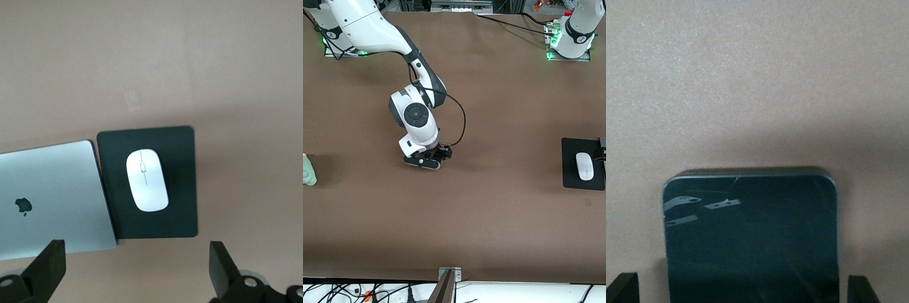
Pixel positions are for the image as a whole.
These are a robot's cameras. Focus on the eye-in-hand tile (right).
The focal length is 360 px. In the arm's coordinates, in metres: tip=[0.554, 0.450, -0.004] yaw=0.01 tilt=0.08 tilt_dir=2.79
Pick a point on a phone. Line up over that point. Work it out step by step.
Phone: at (750, 263)
Going straight down, the gripper lands at: (746, 283)
Gap right in the image ~ 0.004 m
Gap up in the image ~ 0.016 m
Image right, in the arm's axes = (cos(yaw), sin(yaw)) = (cos(0.01), sin(0.01)) = (1.000, 0.010)
Image up, in the arm's axes = (-sin(yaw), cos(yaw)) = (-0.010, 1.000)
Move = gap right * image right + gap up * image up = 0.004 * (1.000, 0.010) + 0.016 * (-0.010, 1.000) = (0.004, 0.016) m
Goal = tip + move = (0.554, 0.450) + (0.004, 0.016) = (0.558, 0.466) m
Length of the move = sqrt(0.004**2 + 0.016**2) = 0.016 m
Lined up to begin with (within 0.02 m)? 0.016 < 0.02, so yes
